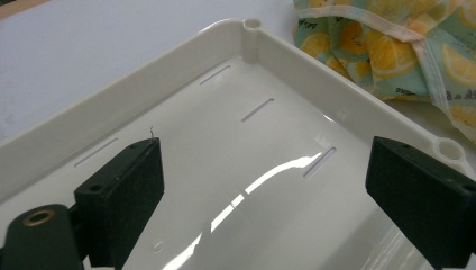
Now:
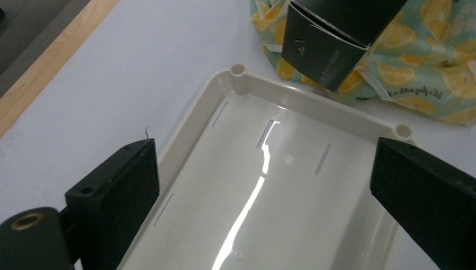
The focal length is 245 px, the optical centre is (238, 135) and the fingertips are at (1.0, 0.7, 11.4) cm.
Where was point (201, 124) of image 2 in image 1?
[187, 75]
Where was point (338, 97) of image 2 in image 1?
[371, 85]
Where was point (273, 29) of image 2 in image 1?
out of view
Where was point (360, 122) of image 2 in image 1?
[389, 123]
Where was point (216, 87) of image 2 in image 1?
[221, 38]
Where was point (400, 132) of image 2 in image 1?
[444, 150]
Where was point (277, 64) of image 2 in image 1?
[303, 42]
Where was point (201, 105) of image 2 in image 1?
[194, 49]
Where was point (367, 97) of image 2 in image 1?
[414, 92]
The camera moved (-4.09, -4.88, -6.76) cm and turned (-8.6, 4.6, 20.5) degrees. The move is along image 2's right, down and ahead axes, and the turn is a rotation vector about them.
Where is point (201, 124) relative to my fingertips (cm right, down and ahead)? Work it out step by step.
Match in image 1: (187, 75)
Lens distortion: small
With the camera's turn undone = (187, 75) rotated by (8.6, -4.6, -20.5) degrees = (138, 60)
Shift in y = 60 - 124 = -64 px
Pixels from centre = 60 - 135 = -75 px
Depth = (focal length * move down - pixels from centre * move ahead) / shift = (245 * (-4.88) - (-75) * (-6.76)) / (-64) = (-1195.6 - 507) / (-64) = -1702.6 / (-64) = 26.6 cm
Right of the camera = (x - centre x) * depth / focal length = (201 - 238) * 26.6 / 245 = -4.0 cm
Down from the camera = (y - centre y) * depth / focal length = (124 - 135) * 26.6 / 245 = -1.2 cm
From the fingertips = (right, down, depth) - fingertips = (-4.0, -1.2, 26.6) - (1.0, 0.7, 11.4) = (-5.0, -1.9, 15.2) cm
Would closing now pinch that exact spot? no
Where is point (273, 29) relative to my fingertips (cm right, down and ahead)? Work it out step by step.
Match in image 1: out of view, so can't triangulate
Depth ~ 24.8 cm
Right of the camera = (x - centre x) * depth / focal length = (273 - 238) * 24.8 / 245 = 3.5 cm
Down from the camera = (y - centre y) * depth / focal length = (29 - 135) * 24.8 / 245 = -10.7 cm
From the fingertips = (right, down, depth) - fingertips = (3.5, -10.7, 24.8) - (1.0, 0.7, 11.4) = (2.5, -11.4, 13.4) cm
Would closing now pinch that exact spot? no
